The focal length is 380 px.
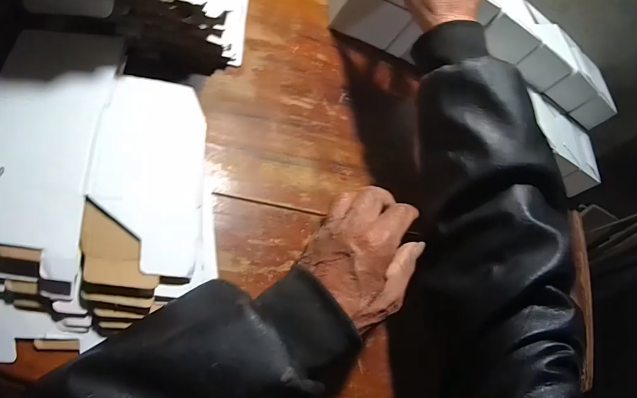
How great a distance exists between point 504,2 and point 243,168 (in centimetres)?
43.8

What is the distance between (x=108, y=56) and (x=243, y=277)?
24.3 cm

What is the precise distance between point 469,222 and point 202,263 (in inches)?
8.55

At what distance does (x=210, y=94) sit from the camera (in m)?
0.375

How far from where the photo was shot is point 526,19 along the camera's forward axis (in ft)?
1.570

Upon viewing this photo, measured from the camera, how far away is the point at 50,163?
9.28 inches

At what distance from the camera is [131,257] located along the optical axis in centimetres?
24.6

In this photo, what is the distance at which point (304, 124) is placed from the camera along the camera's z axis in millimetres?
413

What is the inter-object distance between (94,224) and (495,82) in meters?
0.330

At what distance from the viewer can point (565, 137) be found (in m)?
0.560

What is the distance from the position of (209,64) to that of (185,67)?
2.7cm

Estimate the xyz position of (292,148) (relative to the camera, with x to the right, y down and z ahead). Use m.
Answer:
(-0.026, -0.053, 0.392)

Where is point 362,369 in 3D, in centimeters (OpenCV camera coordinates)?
(4.5, 16.1, 33.5)

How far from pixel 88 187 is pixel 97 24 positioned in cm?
18.6

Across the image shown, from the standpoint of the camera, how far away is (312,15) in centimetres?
49.3

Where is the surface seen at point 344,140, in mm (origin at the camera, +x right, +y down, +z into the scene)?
(30, -66, 427)

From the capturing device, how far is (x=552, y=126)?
54.6cm

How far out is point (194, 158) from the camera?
30.2 cm
